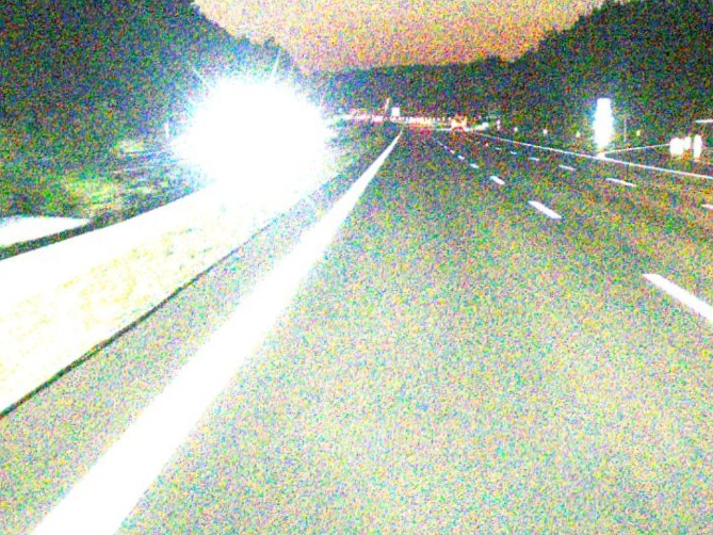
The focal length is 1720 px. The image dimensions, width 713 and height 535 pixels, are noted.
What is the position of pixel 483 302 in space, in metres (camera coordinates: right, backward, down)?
(1.18, -15.96, 0.31)

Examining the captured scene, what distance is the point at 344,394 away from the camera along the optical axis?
33.7ft

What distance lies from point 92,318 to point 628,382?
5.17m

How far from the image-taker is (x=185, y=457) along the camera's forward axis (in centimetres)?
837

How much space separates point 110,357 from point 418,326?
2.92 m

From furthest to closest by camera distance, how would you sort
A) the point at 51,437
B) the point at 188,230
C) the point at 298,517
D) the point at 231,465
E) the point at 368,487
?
the point at 188,230 → the point at 51,437 → the point at 231,465 → the point at 368,487 → the point at 298,517

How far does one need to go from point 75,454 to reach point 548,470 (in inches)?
89.5

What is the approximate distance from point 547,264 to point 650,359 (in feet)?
27.7

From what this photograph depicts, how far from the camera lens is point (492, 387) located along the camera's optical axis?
34.9 feet

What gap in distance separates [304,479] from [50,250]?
6470mm

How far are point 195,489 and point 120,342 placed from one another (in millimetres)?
5981

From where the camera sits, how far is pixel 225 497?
7420 mm

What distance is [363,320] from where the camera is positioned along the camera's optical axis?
14290 mm

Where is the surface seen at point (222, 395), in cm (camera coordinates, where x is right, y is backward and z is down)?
(-78, -1018, 71)

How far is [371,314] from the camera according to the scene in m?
14.7

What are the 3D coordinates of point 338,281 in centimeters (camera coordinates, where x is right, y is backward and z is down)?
(-18, -1791, 14)

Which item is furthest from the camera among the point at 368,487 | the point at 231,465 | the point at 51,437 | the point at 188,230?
the point at 188,230

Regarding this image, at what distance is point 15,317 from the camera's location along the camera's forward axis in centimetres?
1167

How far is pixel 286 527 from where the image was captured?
690cm

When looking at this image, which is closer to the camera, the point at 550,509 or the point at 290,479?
the point at 550,509

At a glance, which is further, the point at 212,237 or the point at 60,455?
the point at 212,237

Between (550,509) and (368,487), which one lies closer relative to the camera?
(550,509)

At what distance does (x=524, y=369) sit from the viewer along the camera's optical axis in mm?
11295
